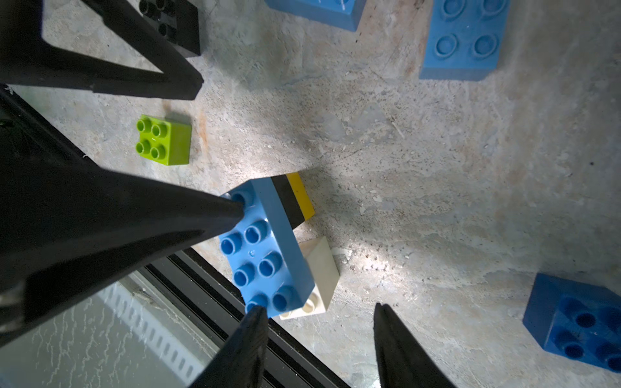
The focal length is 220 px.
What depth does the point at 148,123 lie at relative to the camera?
16.2cm

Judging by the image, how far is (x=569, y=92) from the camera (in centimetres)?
10.9

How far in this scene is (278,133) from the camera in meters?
0.154

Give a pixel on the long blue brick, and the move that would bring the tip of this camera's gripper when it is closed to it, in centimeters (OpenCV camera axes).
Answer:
(269, 248), offset (-2.3, -2.5, 1.1)

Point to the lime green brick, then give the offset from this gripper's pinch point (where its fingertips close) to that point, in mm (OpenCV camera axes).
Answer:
(164,139), offset (-114, -87, 68)

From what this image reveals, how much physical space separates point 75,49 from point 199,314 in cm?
24.8

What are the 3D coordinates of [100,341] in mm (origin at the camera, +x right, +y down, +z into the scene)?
(-261, 169, 264)

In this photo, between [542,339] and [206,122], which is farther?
[206,122]

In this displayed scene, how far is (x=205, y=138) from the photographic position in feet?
0.564

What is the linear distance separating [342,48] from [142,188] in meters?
0.127

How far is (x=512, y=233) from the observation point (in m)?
0.126

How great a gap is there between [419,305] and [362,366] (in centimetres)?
6.7

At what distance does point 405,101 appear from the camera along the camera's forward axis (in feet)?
0.424

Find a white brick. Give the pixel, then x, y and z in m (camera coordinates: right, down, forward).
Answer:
(321, 265), at (0.003, 0.044, 0.139)

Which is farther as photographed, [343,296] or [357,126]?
[343,296]

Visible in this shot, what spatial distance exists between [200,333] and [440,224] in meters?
0.229

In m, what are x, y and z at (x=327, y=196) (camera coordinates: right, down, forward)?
(0.008, 0.003, 0.152)

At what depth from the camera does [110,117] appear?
196 millimetres

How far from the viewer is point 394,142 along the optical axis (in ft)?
0.441

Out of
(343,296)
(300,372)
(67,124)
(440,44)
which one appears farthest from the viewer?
(67,124)
